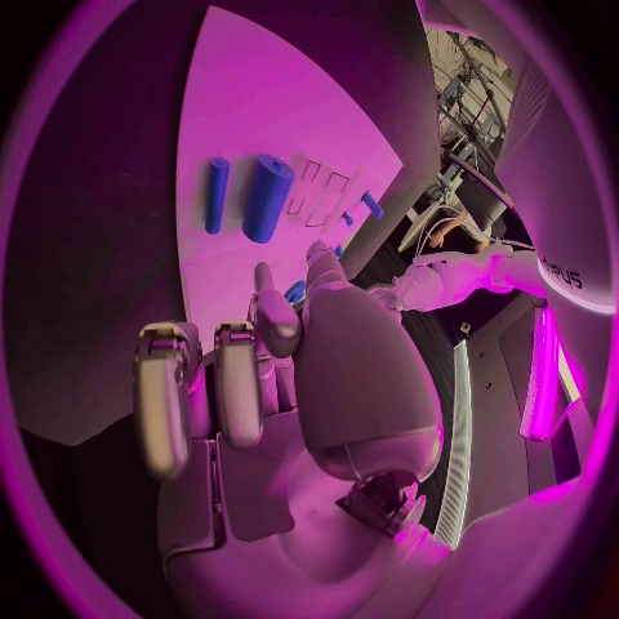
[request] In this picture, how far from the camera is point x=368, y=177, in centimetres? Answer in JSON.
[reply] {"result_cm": 24.2}
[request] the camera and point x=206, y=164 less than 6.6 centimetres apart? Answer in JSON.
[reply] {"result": false}
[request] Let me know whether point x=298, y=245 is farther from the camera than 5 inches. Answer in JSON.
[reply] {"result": true}
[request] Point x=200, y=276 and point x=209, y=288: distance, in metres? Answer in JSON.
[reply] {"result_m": 0.027}
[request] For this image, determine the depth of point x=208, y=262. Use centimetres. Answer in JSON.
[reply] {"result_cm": 16.4}
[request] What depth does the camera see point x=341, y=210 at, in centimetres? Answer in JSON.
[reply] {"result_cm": 26.1}
